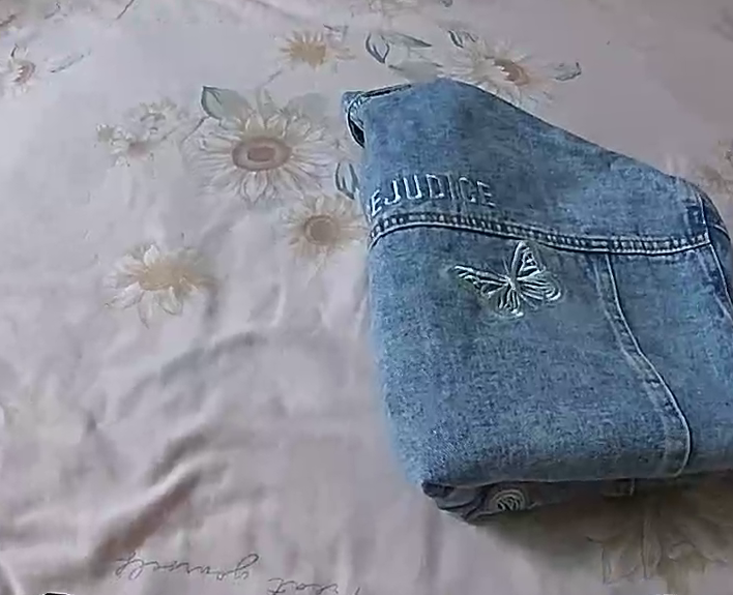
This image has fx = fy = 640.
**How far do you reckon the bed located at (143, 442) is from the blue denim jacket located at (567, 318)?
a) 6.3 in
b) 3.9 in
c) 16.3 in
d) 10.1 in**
d

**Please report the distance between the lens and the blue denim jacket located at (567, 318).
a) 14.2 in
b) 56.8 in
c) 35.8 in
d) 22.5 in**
a

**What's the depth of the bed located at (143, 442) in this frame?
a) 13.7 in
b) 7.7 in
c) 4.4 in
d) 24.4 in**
a

